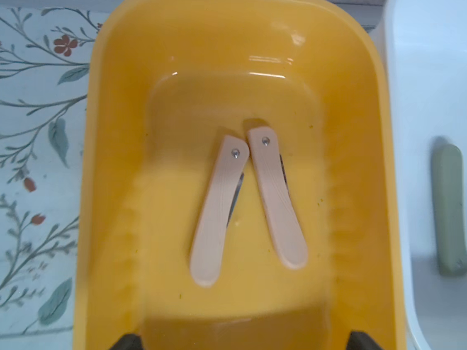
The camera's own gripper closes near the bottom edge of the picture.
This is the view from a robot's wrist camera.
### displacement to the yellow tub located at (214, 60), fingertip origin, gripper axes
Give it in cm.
2.7 to the left; 7.6 up; 15.5 forward

